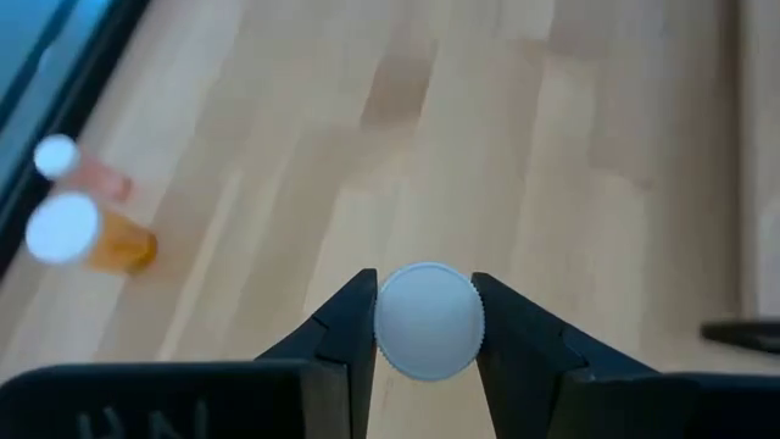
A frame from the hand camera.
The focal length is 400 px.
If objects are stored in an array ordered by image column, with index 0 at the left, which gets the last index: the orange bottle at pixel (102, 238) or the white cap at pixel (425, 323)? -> the white cap
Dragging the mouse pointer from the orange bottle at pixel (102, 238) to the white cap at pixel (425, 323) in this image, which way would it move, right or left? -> right
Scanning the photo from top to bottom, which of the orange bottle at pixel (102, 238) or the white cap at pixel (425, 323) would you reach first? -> the orange bottle
